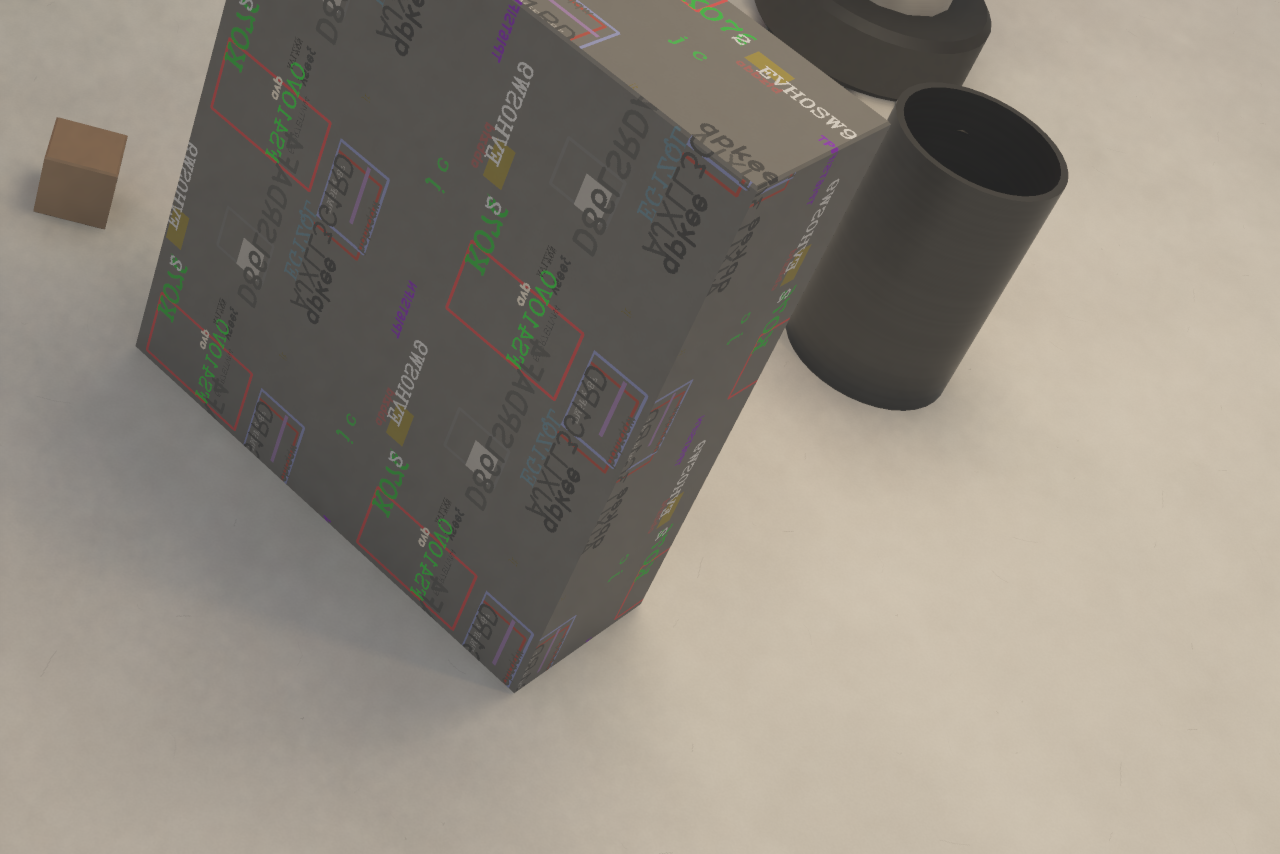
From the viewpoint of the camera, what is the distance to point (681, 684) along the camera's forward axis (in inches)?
26.33

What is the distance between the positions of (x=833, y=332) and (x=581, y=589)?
21.3 cm

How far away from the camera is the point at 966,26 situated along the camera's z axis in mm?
987

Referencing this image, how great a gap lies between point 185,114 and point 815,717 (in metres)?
0.328

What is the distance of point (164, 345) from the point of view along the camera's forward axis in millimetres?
683

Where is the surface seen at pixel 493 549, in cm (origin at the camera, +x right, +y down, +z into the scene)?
(-4.3, 3.6, 62.3)

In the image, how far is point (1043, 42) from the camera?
1083 millimetres

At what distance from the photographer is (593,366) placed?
57.2 cm

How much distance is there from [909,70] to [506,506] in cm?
43.3

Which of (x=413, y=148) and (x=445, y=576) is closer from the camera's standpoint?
(x=413, y=148)

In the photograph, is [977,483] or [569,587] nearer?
[569,587]

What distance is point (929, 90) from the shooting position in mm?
785

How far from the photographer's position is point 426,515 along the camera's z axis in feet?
2.085

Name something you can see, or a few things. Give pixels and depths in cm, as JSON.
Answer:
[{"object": "box", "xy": [498, 280], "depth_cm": 58.2}, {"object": "mug", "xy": [926, 246], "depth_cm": 76.2}]

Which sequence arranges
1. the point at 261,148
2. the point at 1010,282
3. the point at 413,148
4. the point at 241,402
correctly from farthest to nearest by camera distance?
the point at 1010,282
the point at 241,402
the point at 261,148
the point at 413,148

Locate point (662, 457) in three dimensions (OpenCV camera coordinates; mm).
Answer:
(6, 9, 601)

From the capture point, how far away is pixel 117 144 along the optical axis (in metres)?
0.725

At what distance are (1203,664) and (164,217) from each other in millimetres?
403
